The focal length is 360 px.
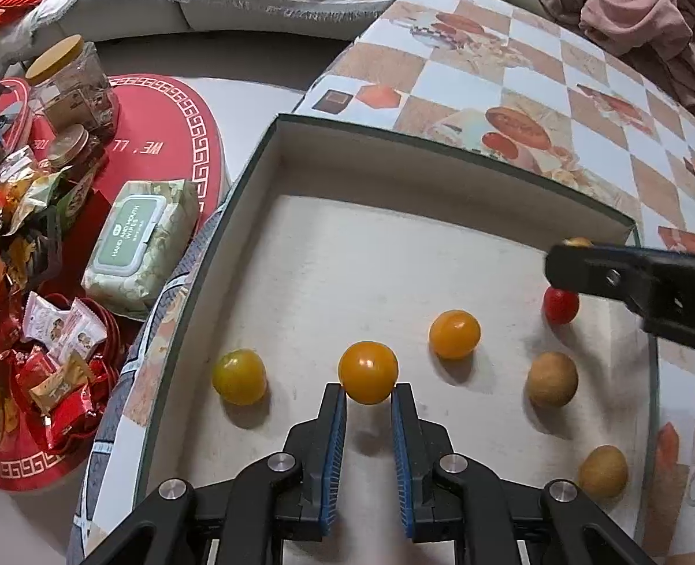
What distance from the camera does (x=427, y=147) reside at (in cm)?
16.4

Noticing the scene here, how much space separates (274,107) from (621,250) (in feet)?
3.540

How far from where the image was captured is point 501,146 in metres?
0.213

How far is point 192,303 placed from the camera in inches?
4.92

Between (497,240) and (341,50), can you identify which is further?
(341,50)

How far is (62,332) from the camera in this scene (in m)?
0.284

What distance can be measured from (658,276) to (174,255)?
38.4 centimetres

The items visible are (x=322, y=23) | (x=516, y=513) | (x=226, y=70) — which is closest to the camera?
(x=516, y=513)

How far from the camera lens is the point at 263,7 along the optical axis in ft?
2.664

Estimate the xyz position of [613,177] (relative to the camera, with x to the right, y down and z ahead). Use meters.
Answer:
(0.208, -0.087, 0.215)

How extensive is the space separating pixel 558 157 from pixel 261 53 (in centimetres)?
125.7

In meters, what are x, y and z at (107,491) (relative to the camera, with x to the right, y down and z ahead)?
(-0.118, 0.097, 0.120)

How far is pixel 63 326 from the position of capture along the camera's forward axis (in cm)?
28.7

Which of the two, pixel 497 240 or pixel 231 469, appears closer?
pixel 231 469

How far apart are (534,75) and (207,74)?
1.184 metres

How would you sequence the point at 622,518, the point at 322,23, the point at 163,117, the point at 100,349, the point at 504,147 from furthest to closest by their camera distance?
1. the point at 322,23
2. the point at 163,117
3. the point at 100,349
4. the point at 504,147
5. the point at 622,518

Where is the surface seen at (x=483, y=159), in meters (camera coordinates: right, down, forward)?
(0.067, -0.062, 0.161)

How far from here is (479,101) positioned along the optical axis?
233 mm

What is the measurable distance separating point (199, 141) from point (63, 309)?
0.975ft

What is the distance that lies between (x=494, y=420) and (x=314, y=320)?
0.092 m

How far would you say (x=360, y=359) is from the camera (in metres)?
0.118

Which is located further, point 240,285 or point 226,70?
point 226,70

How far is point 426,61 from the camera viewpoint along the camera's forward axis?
0.251 meters
